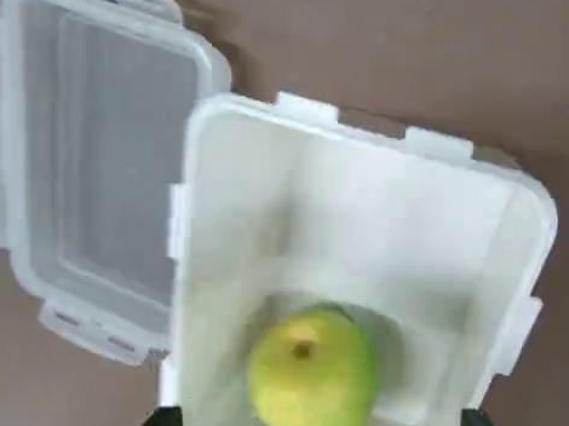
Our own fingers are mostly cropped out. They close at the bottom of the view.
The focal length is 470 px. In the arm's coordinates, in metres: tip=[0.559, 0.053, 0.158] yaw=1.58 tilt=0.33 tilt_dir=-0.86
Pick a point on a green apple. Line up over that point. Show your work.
Green apple: pixel (314, 366)
Spot straight below the gripper: (403, 262)
Error right in the image ≈ -0.040 m
Error up in the image ≈ -0.045 m
Image right, in the arm's axes = (cos(yaw), sin(yaw)) = (cos(1.58), sin(1.58)) = (-0.009, 1.000)
Image up, in the arm's axes = (-sin(yaw), cos(yaw)) = (-1.000, -0.009)
Move = error right * image right + error up * image up = -0.040 * (-0.009, 1.000) + (-0.045) * (-1.000, -0.009) = (0.045, -0.040) m
Goal = tip + move = (0.559, 0.053) + (0.045, -0.040) = (0.604, 0.013) m
Length of the move = sqrt(0.045^2 + (-0.040)^2) = 0.060 m
Lined up to begin with (within 0.02 m)? 0.060 >= 0.02, so no
